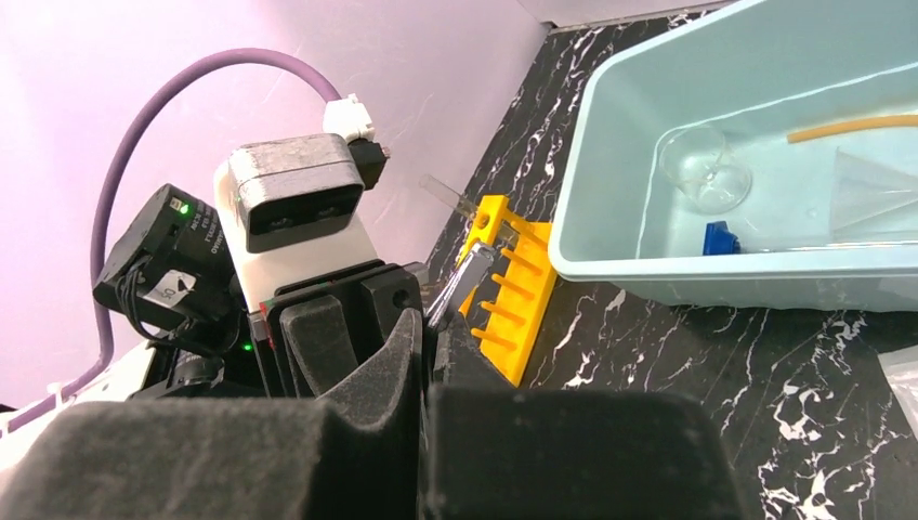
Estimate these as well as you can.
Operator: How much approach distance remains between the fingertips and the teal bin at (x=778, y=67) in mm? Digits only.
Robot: 271
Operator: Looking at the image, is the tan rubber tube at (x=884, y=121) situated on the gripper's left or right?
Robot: right
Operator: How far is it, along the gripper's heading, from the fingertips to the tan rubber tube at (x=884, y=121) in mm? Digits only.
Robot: 231
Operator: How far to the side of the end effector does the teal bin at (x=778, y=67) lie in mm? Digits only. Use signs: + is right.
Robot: +265
